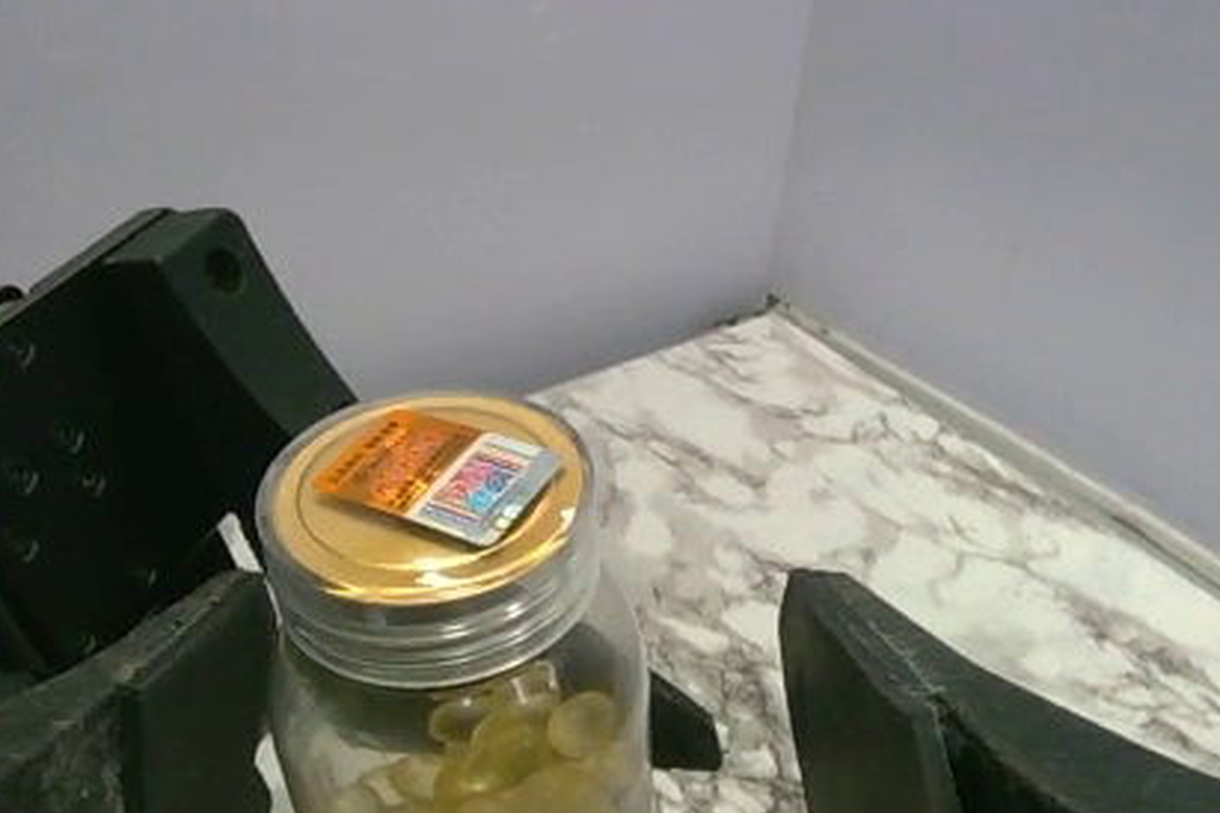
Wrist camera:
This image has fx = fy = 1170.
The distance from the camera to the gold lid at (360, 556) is 13 centimeters.
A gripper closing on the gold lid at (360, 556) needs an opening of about 4 centimeters.
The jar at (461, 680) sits 13 centimeters from the camera.
